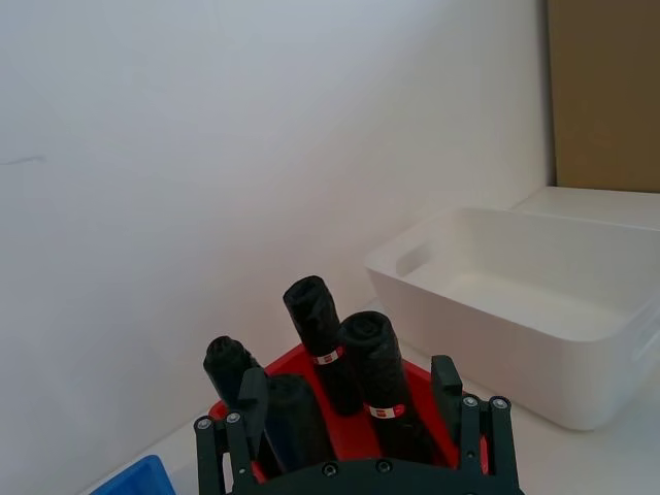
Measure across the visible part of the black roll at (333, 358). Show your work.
Actual size ≈ 15.0 cm
Opposite edges: (300, 281), (357, 411)
Apparent size = √((357 - 300)² + (411 - 281)²) = 142 px
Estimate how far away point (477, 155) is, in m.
0.742
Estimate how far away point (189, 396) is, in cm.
48.9
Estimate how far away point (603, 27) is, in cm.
67.9
